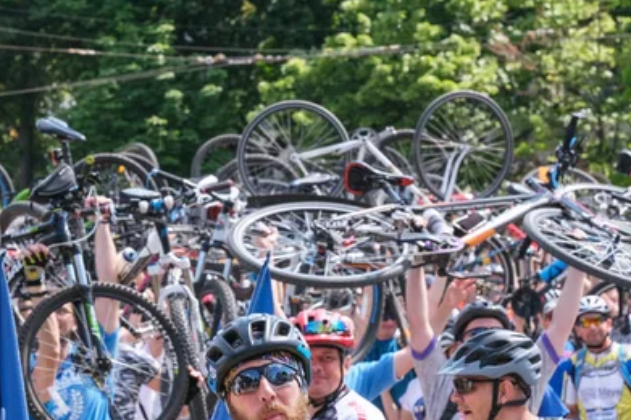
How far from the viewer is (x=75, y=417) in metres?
7.98

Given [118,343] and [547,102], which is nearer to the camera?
[118,343]

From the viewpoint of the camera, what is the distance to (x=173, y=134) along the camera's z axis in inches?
1389

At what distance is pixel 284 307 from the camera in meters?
9.79

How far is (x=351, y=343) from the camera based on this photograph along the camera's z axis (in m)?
5.99

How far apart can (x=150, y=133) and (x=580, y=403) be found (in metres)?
25.9

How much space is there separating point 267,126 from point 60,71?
26.9 metres

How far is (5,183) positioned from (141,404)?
4.78m

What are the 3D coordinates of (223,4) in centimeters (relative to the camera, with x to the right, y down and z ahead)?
(-224, -501, 3945)

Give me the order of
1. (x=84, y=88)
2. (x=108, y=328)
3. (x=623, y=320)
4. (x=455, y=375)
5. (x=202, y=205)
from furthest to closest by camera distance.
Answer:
1. (x=84, y=88)
2. (x=623, y=320)
3. (x=202, y=205)
4. (x=108, y=328)
5. (x=455, y=375)

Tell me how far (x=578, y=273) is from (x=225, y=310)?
296 centimetres

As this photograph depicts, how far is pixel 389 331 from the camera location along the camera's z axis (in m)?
9.65

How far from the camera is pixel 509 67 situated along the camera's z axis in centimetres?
3023

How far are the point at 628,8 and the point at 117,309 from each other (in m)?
27.6

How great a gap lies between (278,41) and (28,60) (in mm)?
6193

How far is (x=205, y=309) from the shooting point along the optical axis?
1008 cm

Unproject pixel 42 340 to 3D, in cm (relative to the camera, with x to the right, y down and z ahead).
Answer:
(-137, 65, 811)

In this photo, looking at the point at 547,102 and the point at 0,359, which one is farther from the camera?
the point at 547,102

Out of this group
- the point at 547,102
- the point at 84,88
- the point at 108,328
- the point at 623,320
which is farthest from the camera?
the point at 84,88

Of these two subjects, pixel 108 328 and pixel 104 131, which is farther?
pixel 104 131

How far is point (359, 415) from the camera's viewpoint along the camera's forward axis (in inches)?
228

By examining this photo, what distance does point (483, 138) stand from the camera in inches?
557

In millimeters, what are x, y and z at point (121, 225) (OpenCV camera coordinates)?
(-1315, 104, 10981)
